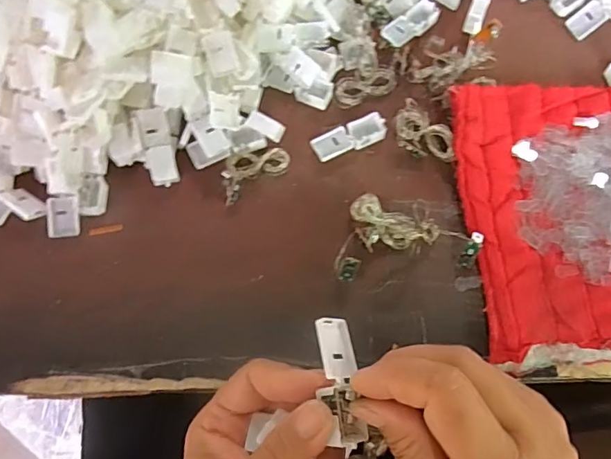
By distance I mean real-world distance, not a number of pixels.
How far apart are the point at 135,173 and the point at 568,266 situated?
0.32m

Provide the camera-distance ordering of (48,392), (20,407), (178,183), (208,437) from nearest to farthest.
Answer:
(208,437) < (48,392) < (178,183) < (20,407)

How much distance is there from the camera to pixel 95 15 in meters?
0.32

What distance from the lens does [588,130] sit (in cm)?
37.9

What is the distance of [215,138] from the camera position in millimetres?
371

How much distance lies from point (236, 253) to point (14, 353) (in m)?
0.16

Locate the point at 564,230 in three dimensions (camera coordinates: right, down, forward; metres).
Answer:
(0.188, 0.001, 0.351)

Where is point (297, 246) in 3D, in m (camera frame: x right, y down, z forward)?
(-0.005, 0.012, 0.356)

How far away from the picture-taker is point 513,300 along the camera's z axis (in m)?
0.33

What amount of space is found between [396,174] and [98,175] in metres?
0.21

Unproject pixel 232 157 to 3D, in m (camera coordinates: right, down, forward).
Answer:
(-0.053, -0.052, 0.374)

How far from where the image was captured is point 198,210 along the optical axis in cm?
36.8

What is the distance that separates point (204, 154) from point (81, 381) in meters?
0.17

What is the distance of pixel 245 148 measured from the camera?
37.6 cm

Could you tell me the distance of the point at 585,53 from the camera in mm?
416

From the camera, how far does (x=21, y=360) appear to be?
33.6 centimetres

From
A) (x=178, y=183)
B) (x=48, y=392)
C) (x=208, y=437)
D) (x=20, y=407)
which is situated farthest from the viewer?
(x=20, y=407)

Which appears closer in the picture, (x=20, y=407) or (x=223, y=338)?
(x=223, y=338)

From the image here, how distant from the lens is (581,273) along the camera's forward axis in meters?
0.34

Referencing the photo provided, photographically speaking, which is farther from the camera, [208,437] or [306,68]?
[306,68]

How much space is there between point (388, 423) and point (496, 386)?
4.7cm

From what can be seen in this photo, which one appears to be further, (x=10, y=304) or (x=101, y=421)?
(x=101, y=421)

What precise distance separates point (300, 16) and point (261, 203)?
154 mm
